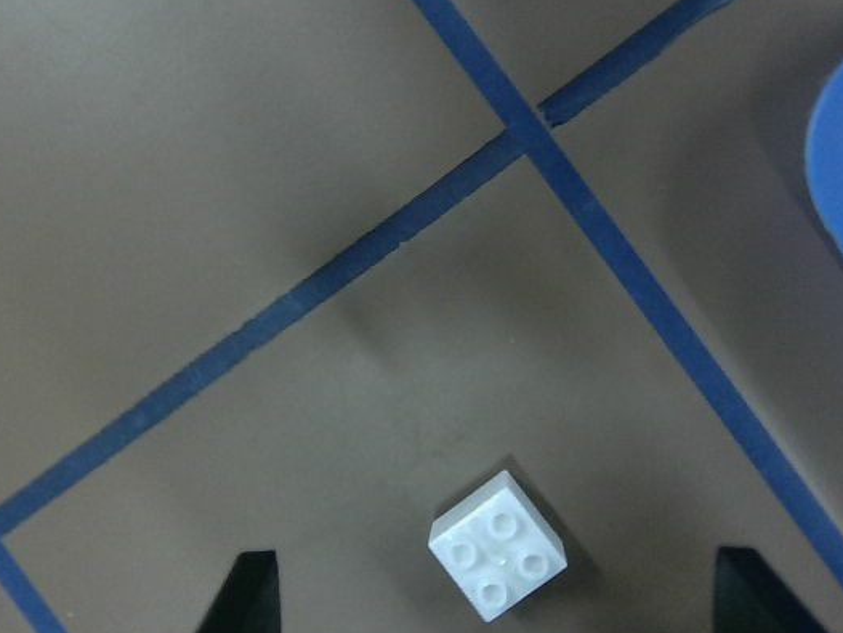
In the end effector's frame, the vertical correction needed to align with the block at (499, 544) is 1in down.
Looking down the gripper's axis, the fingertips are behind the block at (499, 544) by 3in.
